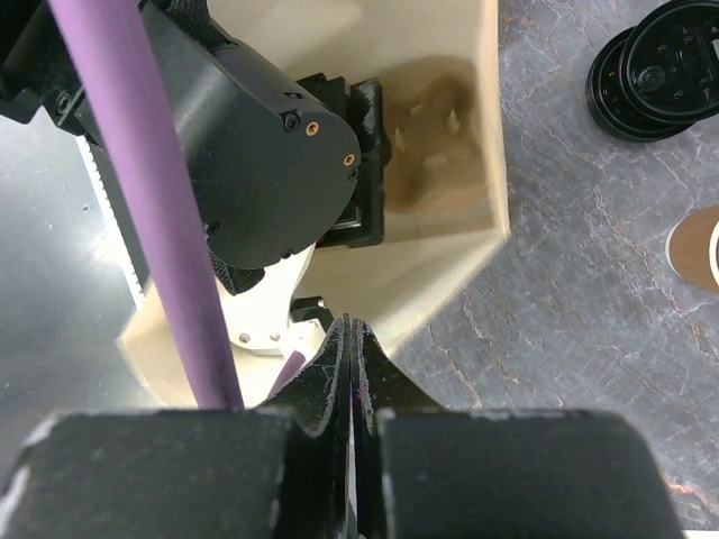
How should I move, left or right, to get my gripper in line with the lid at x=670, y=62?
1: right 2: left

1

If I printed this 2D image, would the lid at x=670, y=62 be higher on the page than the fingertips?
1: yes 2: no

1

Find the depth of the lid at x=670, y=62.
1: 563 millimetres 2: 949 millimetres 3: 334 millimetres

3

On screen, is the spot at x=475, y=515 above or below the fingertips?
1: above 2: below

2

